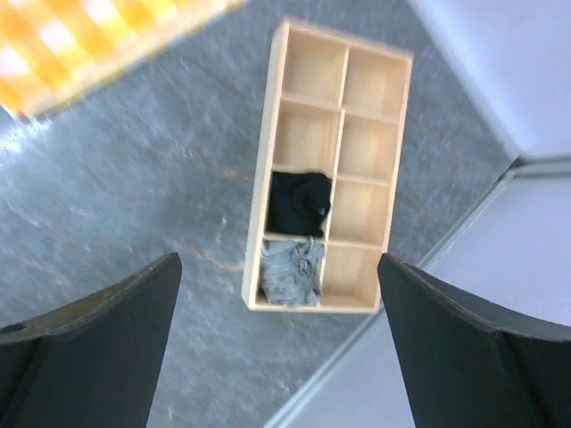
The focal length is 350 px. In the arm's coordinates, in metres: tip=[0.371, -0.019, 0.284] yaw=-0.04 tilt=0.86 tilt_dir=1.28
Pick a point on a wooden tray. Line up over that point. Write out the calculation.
Wooden tray: at (337, 86)
Where the gripper would land: (215, 223)
Error right in the image ~ 0.137 m
Error up in the image ~ 0.158 m
Image right, in the arm's axes = (cos(yaw), sin(yaw)) = (cos(-0.04), sin(-0.04)) = (0.999, -0.040)
Image up, in the arm's axes = (-sin(yaw), cos(yaw)) = (0.040, 0.999)
Move = error right * image right + error up * image up = 0.137 * (0.999, -0.040) + 0.158 * (0.040, 0.999) = (0.143, 0.152) m
New position = tip + move = (0.371, -0.019) + (0.143, 0.152) = (0.514, 0.133) m
Distance to move = sqrt(0.143**2 + 0.152**2) = 0.209 m
Lined up before the move (within 0.02 m)? 0.209 >= 0.02, so no
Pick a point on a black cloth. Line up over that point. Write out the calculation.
Black cloth: at (300, 205)
Where the gripper would land: (215, 223)
Error right in the image ~ 0.086 m
Error up in the image ~ 0.021 m
Image right, in the arm's axes = (cos(yaw), sin(yaw)) = (cos(-0.04), sin(-0.04)) = (0.999, -0.040)
Image up, in the arm's axes = (-sin(yaw), cos(yaw)) = (0.040, 0.999)
Move = error right * image right + error up * image up = 0.086 * (0.999, -0.040) + 0.021 * (0.040, 0.999) = (0.087, 0.018) m
New position = tip + move = (0.371, -0.019) + (0.087, 0.018) = (0.458, -0.001) m
Distance to move = sqrt(0.087**2 + 0.018**2) = 0.089 m
Lined up before the move (within 0.02 m)? 0.089 >= 0.02, so no
